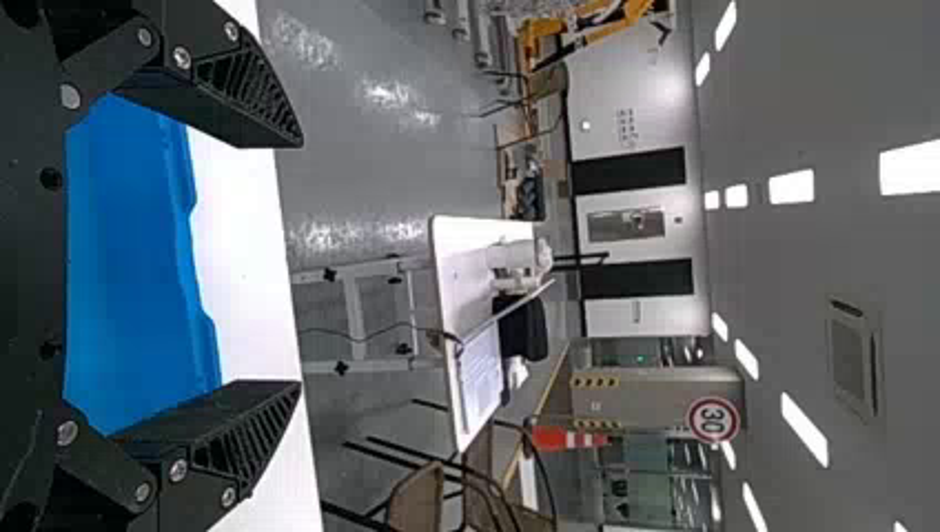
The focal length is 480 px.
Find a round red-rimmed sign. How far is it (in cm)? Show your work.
Location: (712, 417)
Edge pixels: (688, 420), (739, 420)
Span in pixels = 739 - 688 = 51 px
Real span ~ 46.6 cm
Depth = focal length * real span / span in pixels = 480 * 46.6 / 51 = 438.6 cm
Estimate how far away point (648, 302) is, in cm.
907.4
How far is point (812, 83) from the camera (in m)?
4.00
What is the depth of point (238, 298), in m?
0.48
